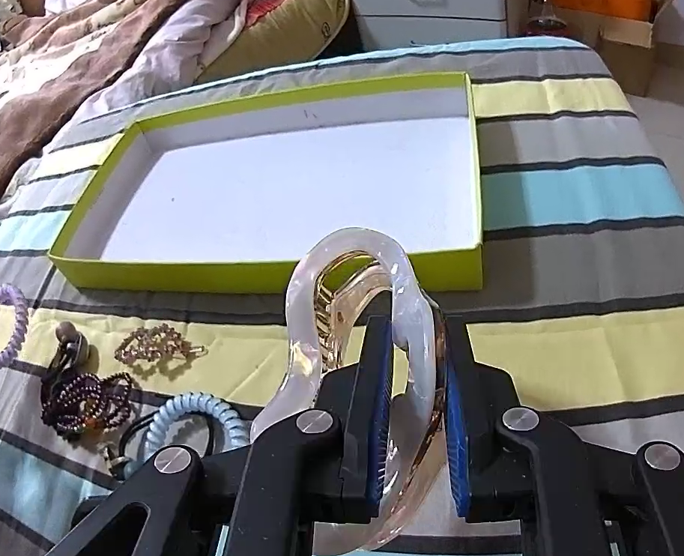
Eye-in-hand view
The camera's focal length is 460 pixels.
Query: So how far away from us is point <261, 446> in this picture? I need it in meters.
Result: Point <261, 446> sits about 0.073 meters away.
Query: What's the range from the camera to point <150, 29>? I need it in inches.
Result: I'd estimate 29.0 inches.
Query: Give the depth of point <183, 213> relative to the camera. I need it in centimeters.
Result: That's 30.7 centimeters.
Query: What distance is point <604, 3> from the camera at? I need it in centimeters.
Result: Estimated at 83.8 centimeters.
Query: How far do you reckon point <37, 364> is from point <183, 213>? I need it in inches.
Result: They're about 6.0 inches apart.
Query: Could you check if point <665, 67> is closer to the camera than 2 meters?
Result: yes
